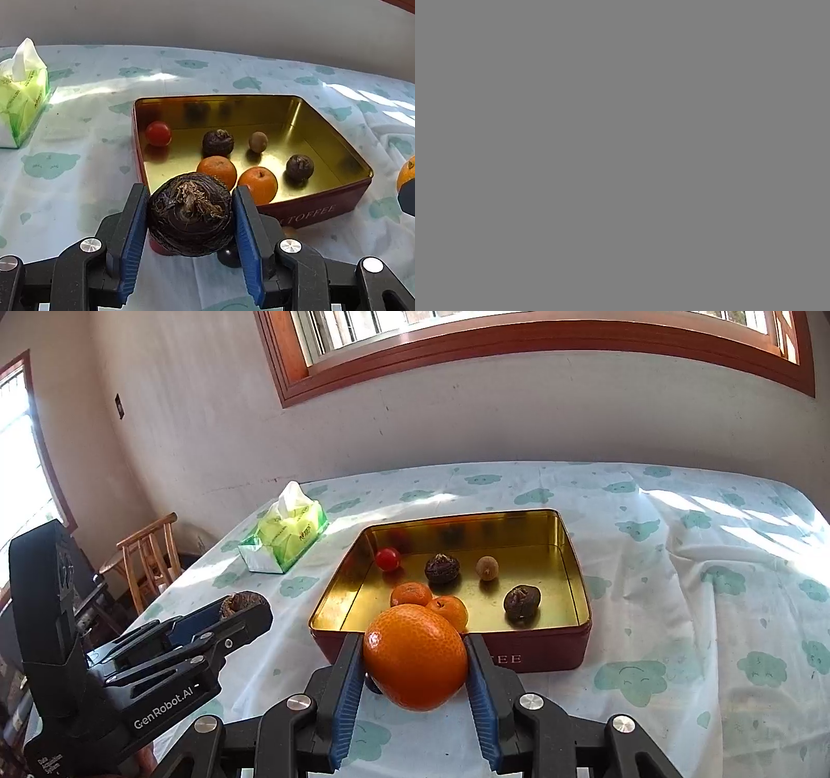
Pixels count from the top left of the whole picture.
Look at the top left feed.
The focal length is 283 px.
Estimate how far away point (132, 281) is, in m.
0.077
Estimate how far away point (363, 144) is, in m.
0.372
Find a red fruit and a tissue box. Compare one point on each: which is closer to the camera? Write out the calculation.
Red fruit: at (158, 133), depth ≈ 32.3 cm
Tissue box: at (4, 110), depth ≈ 27.6 cm
Compare the depths: 27.6 < 32.3
Closer to the camera: tissue box
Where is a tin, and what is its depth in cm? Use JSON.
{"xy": [349, 166], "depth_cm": 29.2}
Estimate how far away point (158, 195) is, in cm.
11.2
